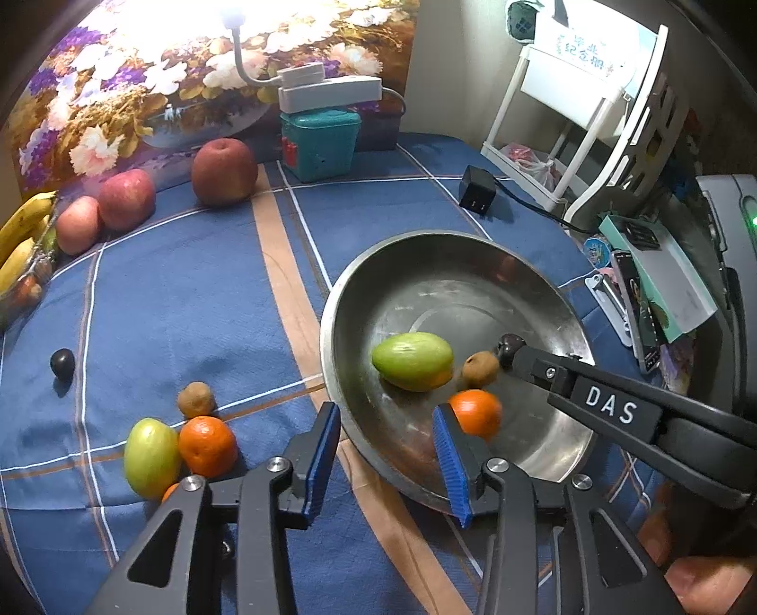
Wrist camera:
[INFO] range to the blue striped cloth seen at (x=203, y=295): 20.2 cm
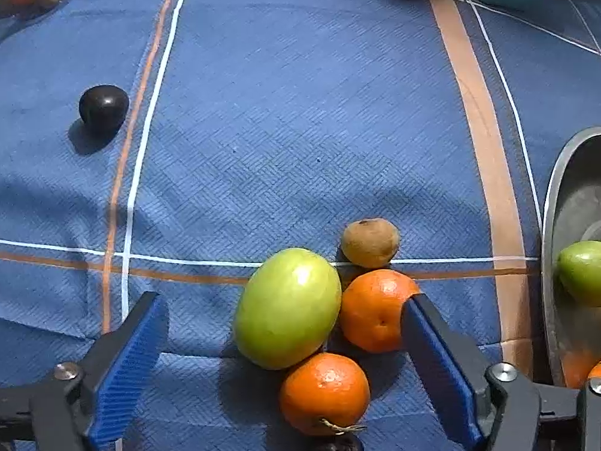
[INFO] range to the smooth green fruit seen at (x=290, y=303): 13.1 cm
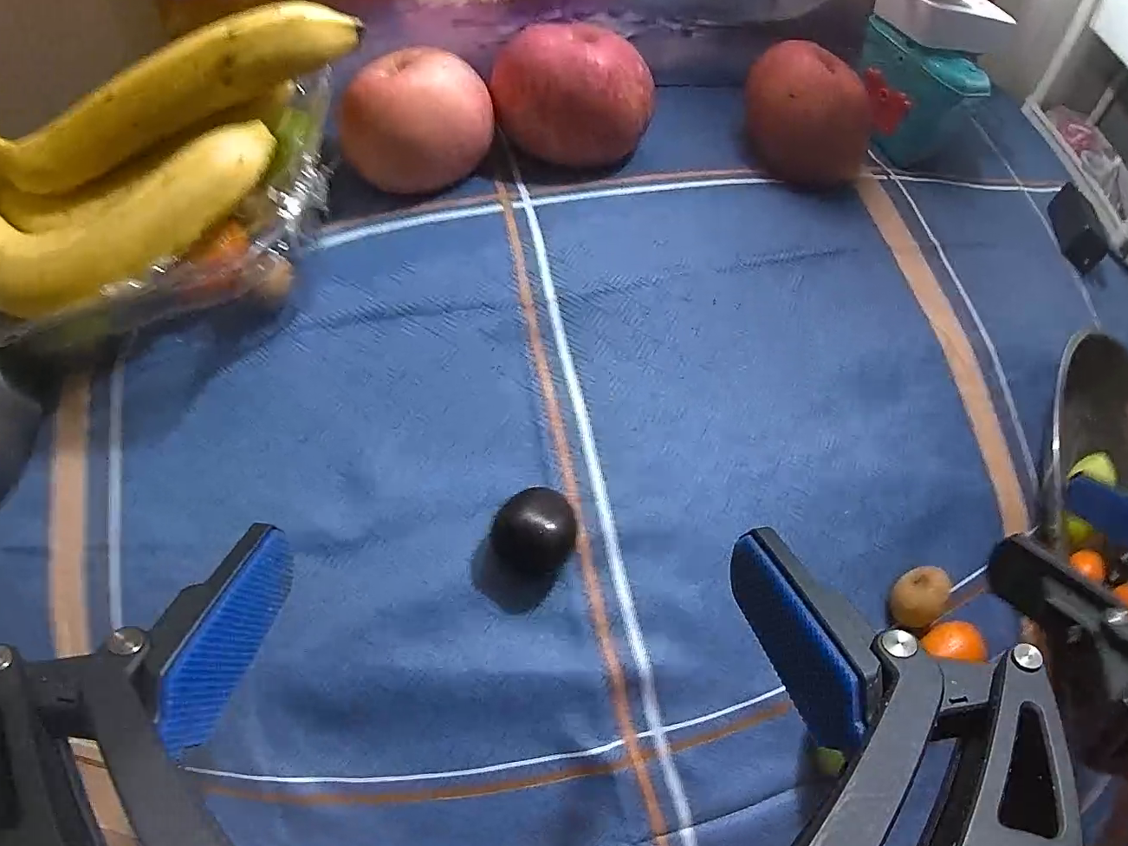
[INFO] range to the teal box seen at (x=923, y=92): 21.1 cm
